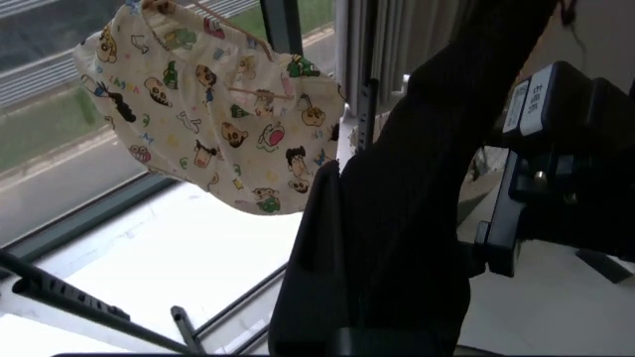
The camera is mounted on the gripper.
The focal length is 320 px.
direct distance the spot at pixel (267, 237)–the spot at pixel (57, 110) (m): 0.9
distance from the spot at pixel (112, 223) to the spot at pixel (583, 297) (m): 1.9
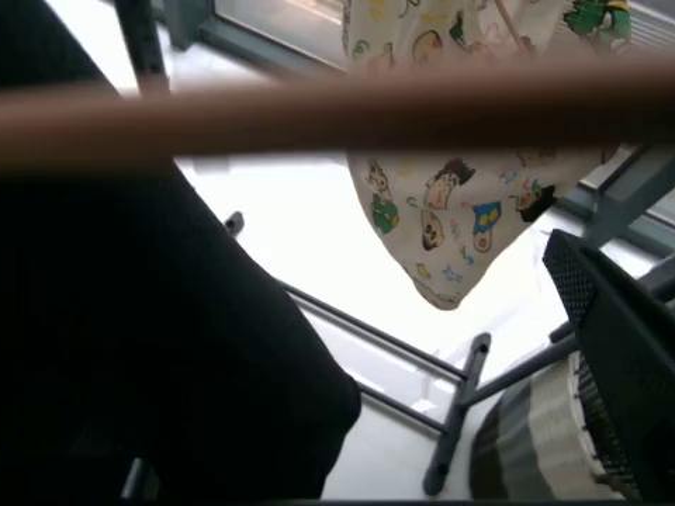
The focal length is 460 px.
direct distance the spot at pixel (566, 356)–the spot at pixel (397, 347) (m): 0.5
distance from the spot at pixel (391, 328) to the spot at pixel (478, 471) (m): 0.4
